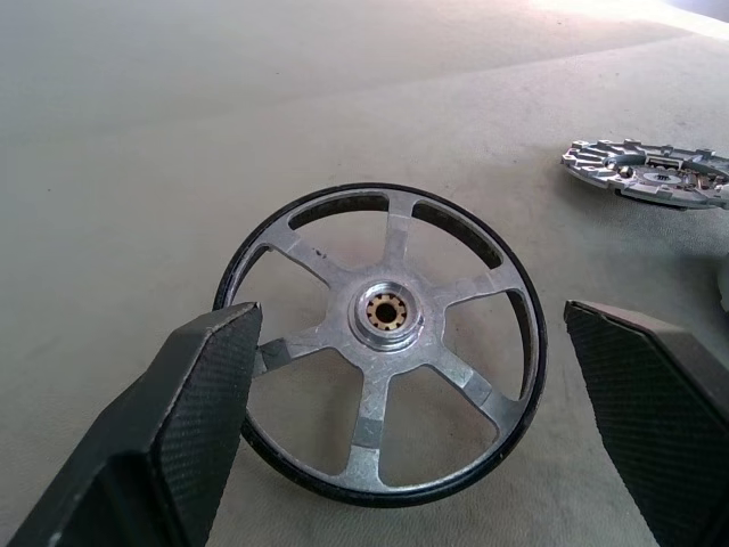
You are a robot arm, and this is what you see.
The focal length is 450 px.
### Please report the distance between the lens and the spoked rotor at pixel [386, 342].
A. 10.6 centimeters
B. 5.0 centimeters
A. 10.6 centimeters

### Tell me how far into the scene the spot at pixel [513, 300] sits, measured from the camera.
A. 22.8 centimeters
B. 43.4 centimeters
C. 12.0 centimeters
C. 12.0 centimeters

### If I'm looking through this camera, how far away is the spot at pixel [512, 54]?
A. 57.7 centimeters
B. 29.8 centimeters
B. 29.8 centimeters

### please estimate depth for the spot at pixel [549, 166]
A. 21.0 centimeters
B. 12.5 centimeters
A. 21.0 centimeters

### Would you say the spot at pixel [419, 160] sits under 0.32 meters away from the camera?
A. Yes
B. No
A. Yes

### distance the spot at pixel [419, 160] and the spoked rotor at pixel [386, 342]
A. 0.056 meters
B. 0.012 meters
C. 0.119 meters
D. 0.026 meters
C. 0.119 meters

